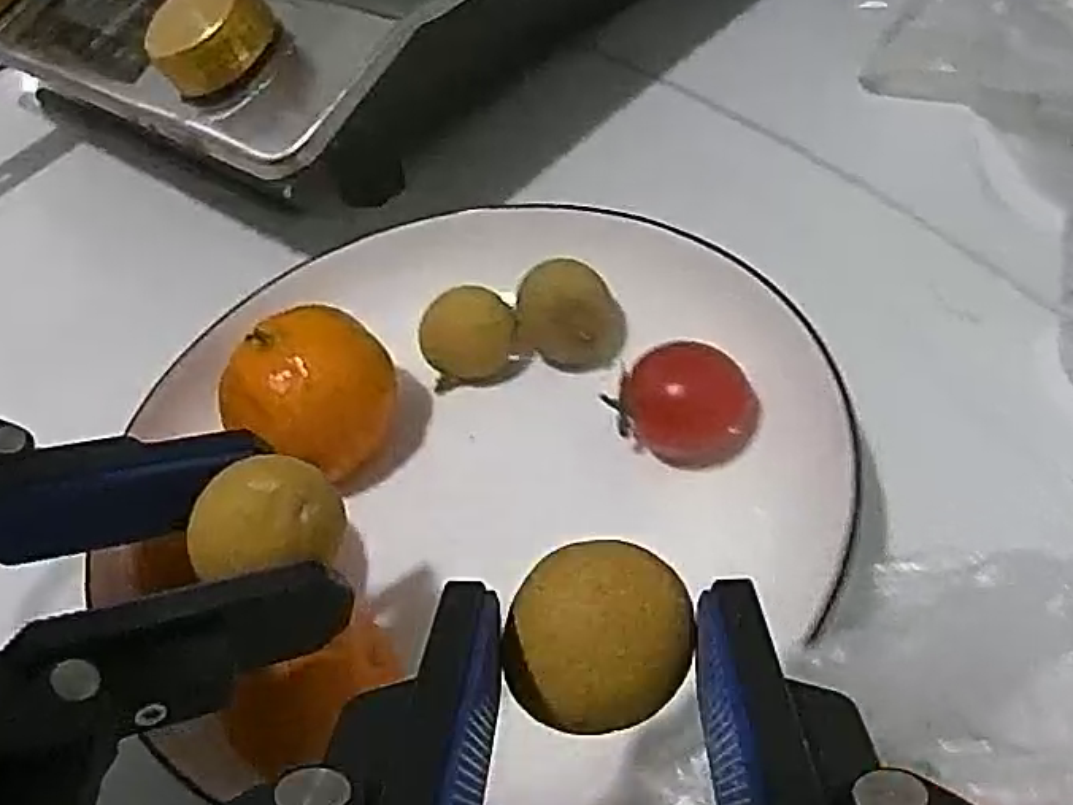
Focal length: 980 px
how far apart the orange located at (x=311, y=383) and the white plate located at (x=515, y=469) distance from the orange located at (x=311, y=383) to the white plate located at (x=515, y=469) is roughly 5.4cm
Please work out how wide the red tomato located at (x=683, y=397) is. A gripper closing on the red tomato located at (x=683, y=397) needs an opening of about 3.2cm.
